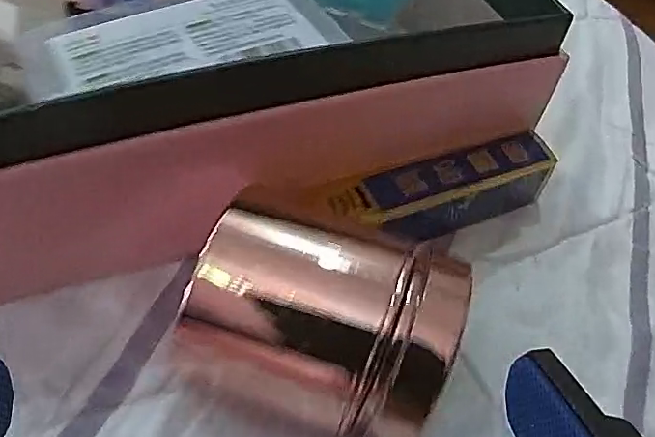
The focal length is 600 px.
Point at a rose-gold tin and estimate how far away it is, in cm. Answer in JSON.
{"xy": [325, 321], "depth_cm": 10.3}
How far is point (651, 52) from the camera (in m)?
0.239
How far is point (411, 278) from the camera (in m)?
0.108
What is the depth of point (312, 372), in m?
0.103
